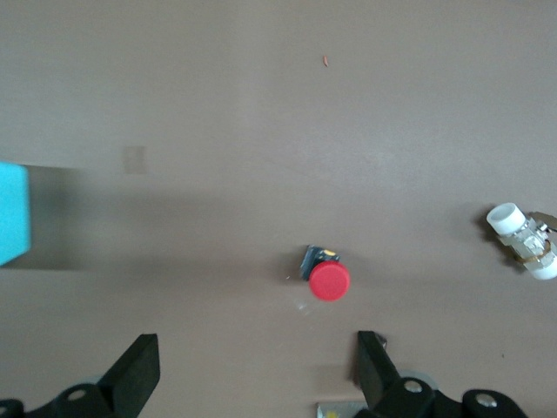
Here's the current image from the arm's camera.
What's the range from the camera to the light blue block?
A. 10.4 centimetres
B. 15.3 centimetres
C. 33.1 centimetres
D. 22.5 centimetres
C.
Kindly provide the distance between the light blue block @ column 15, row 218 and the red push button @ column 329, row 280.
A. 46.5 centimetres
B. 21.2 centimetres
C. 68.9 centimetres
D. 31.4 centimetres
D.
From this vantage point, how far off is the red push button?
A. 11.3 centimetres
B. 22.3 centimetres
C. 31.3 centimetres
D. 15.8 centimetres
C.
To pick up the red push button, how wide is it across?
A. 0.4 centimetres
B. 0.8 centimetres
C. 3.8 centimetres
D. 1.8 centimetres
C.
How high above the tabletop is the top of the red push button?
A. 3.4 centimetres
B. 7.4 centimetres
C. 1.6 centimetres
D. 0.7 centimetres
B.
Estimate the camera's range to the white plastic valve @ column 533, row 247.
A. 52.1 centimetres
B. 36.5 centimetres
B.
